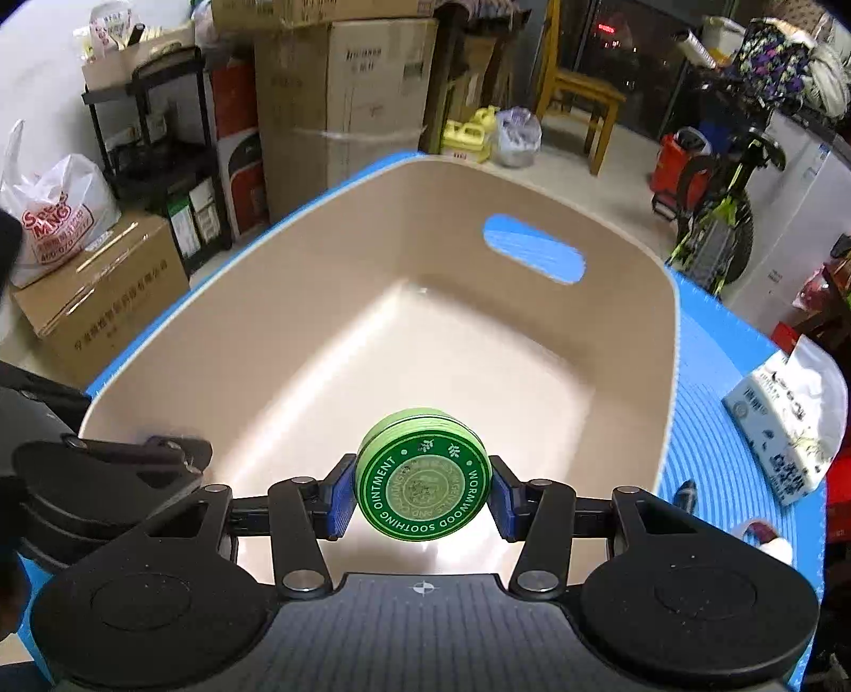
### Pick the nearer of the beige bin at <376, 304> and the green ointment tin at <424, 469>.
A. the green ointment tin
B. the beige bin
A. the green ointment tin

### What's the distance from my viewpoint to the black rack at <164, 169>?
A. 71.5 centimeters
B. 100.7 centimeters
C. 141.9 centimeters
A. 71.5 centimeters

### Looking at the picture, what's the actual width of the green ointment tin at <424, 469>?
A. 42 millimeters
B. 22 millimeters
A. 42 millimeters

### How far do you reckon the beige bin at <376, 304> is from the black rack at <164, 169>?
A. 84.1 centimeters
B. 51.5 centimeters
A. 84.1 centimeters

